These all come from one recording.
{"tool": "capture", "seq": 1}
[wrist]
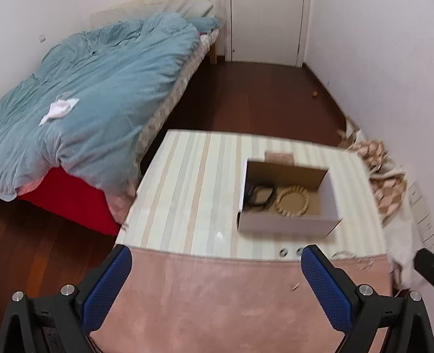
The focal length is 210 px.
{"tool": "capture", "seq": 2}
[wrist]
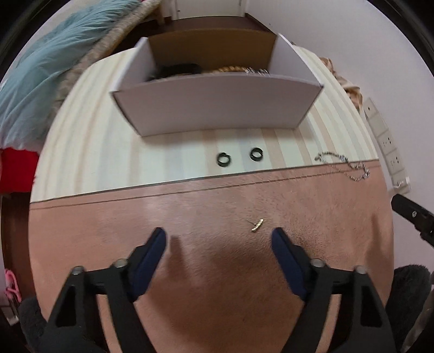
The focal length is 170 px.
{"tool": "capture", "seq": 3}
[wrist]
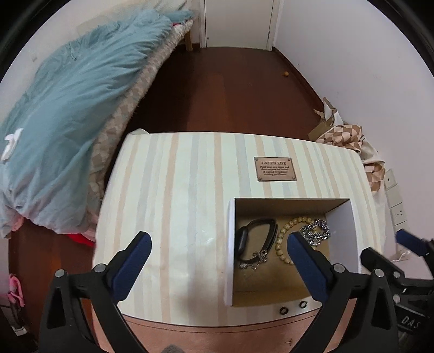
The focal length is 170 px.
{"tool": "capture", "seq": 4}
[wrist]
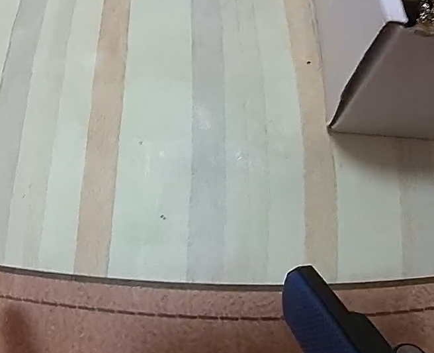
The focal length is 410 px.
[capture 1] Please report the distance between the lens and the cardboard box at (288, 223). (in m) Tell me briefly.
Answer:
It's roughly 0.327 m from the lens.
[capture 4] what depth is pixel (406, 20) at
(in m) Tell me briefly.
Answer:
I'd say 0.086 m.
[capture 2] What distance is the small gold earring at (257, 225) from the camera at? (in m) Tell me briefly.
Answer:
I'd say 0.138 m.
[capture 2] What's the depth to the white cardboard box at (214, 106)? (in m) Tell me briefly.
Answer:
Somewhere near 0.133 m.
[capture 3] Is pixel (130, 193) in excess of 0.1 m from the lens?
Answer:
yes
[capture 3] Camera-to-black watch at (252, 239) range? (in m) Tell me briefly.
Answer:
I'd estimate 0.229 m.
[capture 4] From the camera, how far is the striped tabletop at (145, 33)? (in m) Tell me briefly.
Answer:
Estimated at 0.164 m.
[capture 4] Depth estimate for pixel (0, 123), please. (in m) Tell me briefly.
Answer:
Looks like 0.152 m.
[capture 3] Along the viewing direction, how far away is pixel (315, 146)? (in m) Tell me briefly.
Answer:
The depth is 0.307 m.
